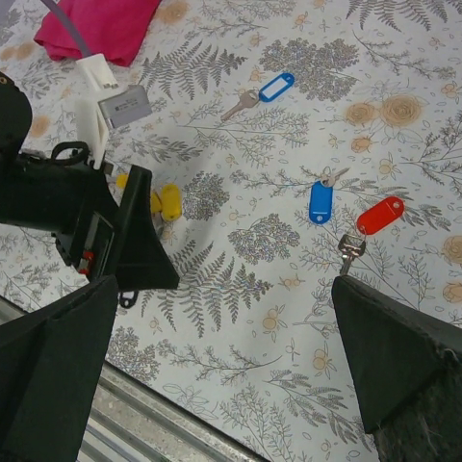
Query: Should the hand be moved left or right to match up with the blue-tagged key at x=283, y=82?
Result: Right
Query: In this picture, the red tag at x=388, y=211 is left of the gripper or right?
Result: Right
Query: How far off is the blue-tagged key at x=283, y=82 from whoever took this picture? (in inches)
Result: 17.8in
